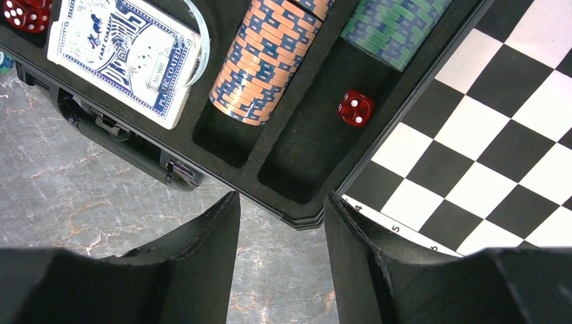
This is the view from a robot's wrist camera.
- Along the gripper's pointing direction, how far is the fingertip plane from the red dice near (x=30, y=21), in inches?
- In the pointing direction, the distance still to close between the jaws and the red dice near (x=30, y=21) is 4.7 inches.
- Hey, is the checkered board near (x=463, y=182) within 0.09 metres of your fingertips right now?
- No
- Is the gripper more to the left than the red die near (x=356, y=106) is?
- Yes
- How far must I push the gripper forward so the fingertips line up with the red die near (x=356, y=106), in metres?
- The along-axis distance from the fingertips to the red die near (x=356, y=106) works out to 0.060 metres.
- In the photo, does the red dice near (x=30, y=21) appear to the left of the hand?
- Yes
